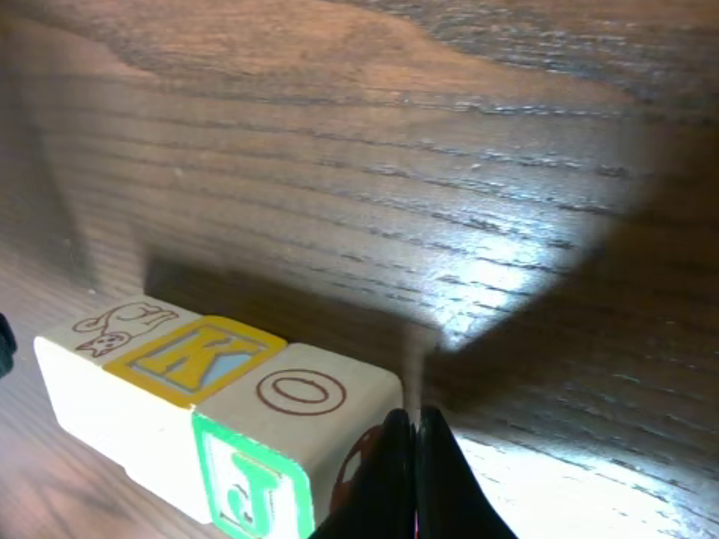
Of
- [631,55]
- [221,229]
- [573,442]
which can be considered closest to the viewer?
[631,55]

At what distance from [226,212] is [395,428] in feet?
0.21

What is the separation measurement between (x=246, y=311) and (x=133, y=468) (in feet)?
0.14

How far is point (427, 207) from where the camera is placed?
8.5 cm

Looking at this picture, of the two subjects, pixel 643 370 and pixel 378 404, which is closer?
pixel 643 370

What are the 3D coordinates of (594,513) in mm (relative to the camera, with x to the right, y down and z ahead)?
(42, 44, 85)

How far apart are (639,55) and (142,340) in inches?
4.54

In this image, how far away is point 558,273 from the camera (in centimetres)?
7.5

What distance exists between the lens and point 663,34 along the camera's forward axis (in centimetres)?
5.7

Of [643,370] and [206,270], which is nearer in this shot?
[643,370]

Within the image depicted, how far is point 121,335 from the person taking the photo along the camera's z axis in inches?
4.91

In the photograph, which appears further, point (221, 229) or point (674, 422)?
point (221, 229)

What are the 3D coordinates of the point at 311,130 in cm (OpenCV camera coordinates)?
(-0.9, -2.6, 9.4)

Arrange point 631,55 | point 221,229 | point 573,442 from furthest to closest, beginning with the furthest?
1. point 221,229
2. point 573,442
3. point 631,55

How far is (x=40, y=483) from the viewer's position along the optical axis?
0.917 feet

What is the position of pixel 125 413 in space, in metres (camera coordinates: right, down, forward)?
(-0.050, 0.031, 0.112)

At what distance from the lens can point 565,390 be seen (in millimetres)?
80

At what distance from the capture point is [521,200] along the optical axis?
74mm

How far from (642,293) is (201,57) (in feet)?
0.31

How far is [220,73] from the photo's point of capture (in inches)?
4.07

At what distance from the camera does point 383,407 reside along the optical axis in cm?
9.5

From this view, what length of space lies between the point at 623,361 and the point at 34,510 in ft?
1.16

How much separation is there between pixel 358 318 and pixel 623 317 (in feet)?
0.17
